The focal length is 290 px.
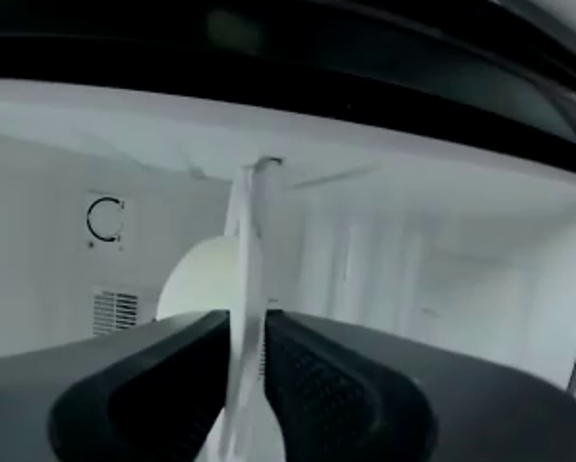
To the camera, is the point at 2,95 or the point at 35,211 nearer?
the point at 2,95

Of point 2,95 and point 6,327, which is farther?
point 6,327

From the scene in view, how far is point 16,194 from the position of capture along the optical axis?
22.9 centimetres

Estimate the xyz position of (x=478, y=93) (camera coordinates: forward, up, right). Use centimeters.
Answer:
(10.6, 5.4, 8.3)

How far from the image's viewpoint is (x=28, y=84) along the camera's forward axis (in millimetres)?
83

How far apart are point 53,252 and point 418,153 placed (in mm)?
331

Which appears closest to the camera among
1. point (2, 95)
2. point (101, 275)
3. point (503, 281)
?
point (2, 95)

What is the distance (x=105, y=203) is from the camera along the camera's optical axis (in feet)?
0.850

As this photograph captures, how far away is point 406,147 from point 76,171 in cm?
29.4

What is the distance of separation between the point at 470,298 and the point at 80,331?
1.292ft

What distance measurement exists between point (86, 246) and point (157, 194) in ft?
0.311

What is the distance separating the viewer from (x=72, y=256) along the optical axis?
0.840 ft

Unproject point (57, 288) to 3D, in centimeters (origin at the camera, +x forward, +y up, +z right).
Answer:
(25.5, -7.2, -23.9)

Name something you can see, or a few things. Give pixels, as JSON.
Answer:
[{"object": "white plate", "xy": [200, 283]}]

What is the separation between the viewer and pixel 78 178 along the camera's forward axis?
24.6 cm

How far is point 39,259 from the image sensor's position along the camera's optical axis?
24.6cm

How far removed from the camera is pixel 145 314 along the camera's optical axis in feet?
0.923

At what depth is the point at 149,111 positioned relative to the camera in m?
0.099
